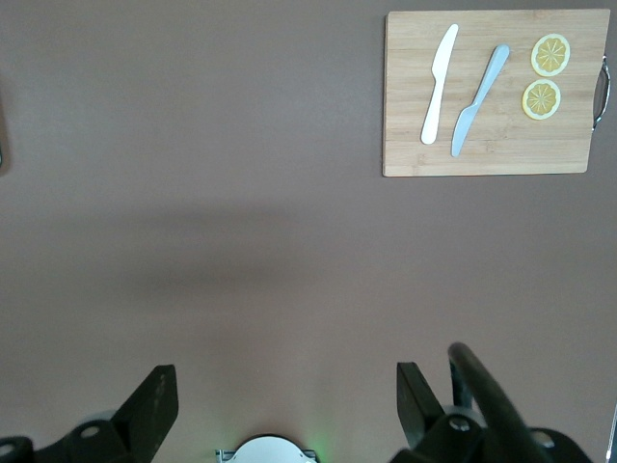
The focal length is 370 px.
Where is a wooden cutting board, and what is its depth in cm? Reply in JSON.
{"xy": [511, 143], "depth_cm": 57.9}
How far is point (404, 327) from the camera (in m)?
0.651
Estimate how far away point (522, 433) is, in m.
0.095
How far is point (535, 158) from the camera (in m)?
0.587
